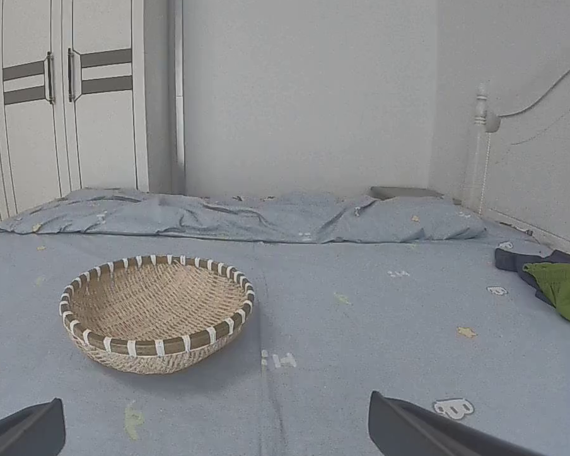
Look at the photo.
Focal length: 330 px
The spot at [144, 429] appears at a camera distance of 11 inches.
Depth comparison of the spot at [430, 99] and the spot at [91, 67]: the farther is the spot at [430, 99].
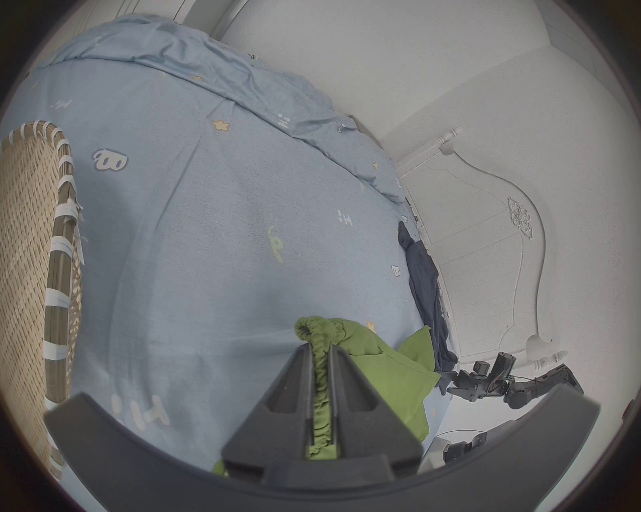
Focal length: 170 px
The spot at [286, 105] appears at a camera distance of 13 inches.
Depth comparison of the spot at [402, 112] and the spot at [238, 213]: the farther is the spot at [402, 112].
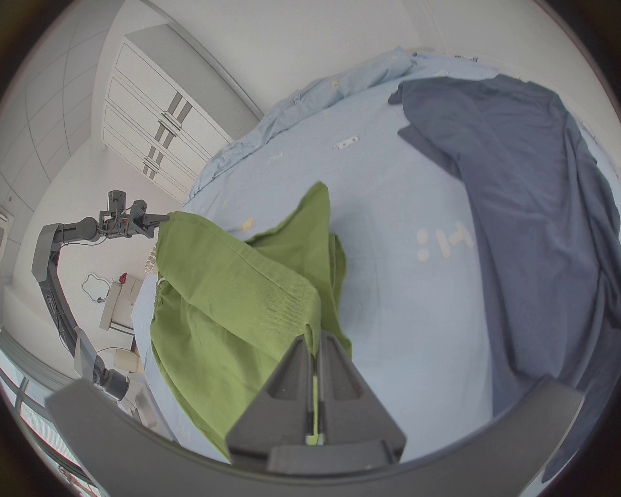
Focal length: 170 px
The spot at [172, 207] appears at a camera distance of 77 inches.
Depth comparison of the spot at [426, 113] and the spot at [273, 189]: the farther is the spot at [273, 189].
